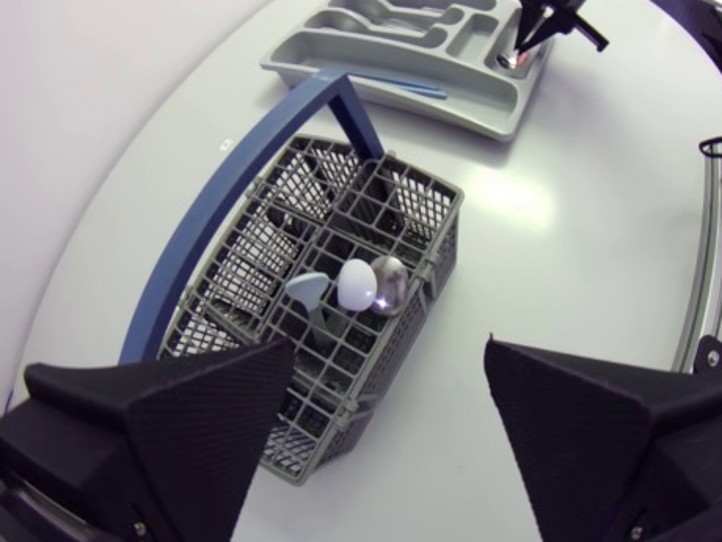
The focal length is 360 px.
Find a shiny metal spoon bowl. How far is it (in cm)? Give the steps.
Position in the image: (388, 266)
Opposite edges: (389, 256), (389, 314)
Size in the image = 314 - 256 = 58 px
Physical size ~ 3.3 cm
Depth = focal length * physical size / size in the image = 360 * 3.3 / 58 = 20.5 cm
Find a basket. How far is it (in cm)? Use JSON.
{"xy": [342, 205], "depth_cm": 23.8}
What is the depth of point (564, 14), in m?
0.31
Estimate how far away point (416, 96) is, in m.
0.36
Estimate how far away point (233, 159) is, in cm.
14.4
